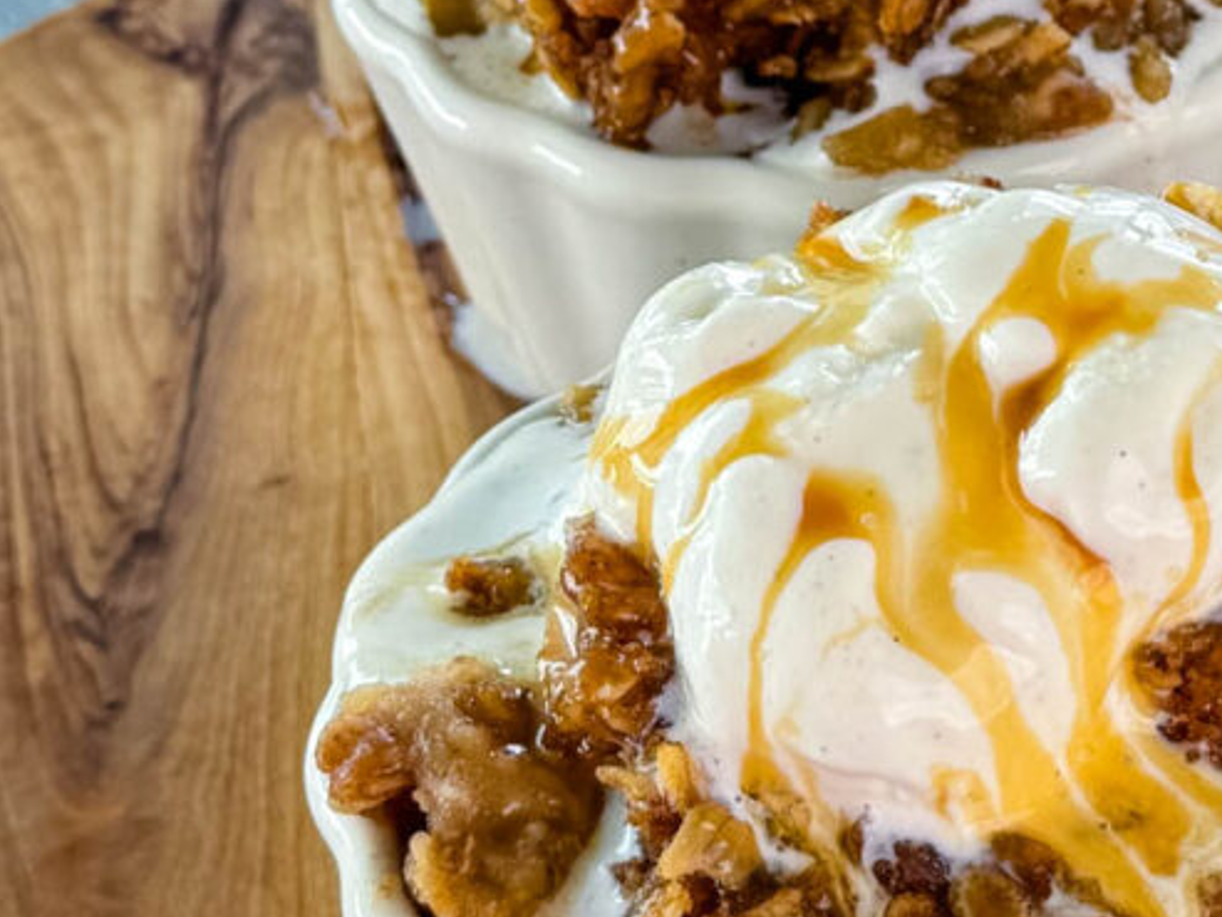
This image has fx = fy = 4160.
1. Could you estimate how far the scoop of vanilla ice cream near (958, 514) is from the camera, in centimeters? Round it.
The scoop of vanilla ice cream near (958, 514) sits about 31 cm away.
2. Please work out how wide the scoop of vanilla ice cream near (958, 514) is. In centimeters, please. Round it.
About 5 cm, judging by the image.
